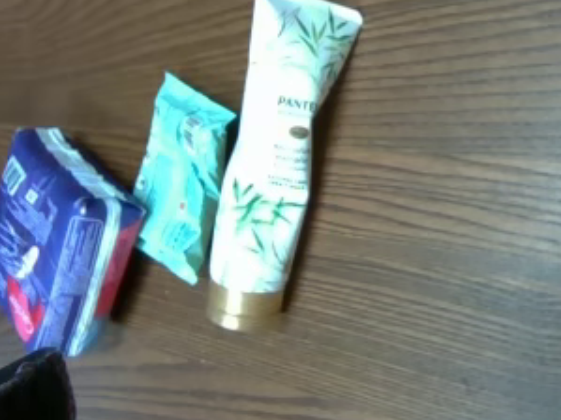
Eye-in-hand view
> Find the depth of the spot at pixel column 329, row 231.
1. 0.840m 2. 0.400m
2
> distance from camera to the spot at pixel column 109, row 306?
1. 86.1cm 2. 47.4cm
2
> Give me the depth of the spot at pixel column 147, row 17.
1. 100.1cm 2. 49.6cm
2
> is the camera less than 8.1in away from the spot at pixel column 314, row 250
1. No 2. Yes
1
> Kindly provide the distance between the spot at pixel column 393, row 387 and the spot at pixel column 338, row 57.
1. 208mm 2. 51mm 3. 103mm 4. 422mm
1
